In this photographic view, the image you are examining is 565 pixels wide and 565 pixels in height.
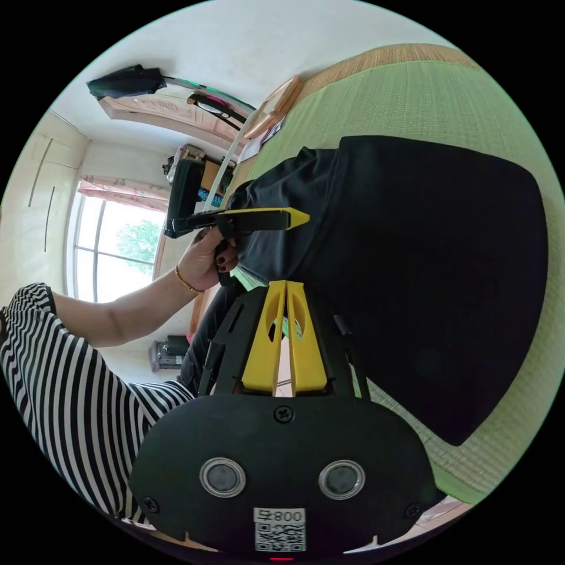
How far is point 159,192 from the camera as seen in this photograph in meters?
2.129

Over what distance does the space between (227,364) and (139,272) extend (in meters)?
4.153

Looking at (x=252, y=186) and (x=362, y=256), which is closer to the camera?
(x=362, y=256)

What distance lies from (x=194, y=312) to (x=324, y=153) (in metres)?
3.979

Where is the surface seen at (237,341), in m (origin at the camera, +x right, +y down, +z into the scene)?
(-0.023, 0.025, 0.075)

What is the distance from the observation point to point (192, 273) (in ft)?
0.784

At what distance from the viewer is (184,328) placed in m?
3.493

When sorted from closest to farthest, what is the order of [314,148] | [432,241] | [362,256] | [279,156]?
[432,241] → [362,256] → [314,148] → [279,156]

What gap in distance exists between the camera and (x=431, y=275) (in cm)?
13.3

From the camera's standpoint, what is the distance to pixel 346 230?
0.723 ft

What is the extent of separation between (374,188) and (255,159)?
2.354 ft

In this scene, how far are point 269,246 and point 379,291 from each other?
0.247 meters

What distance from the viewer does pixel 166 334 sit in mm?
3295

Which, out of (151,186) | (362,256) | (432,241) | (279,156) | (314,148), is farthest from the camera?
(151,186)

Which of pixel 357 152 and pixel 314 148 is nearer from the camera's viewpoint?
pixel 357 152

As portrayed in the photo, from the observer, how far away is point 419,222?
0.475 ft

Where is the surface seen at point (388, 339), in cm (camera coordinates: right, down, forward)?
(11.3, 5.6, 15.7)

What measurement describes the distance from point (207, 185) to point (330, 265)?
2.651m

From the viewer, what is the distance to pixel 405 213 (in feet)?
0.518

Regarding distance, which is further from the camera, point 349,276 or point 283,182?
point 283,182

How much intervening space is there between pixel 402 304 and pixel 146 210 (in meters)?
3.785

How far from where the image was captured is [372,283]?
0.605 feet

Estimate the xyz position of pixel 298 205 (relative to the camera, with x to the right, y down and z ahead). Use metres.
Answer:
(0.025, -0.165, 0.306)
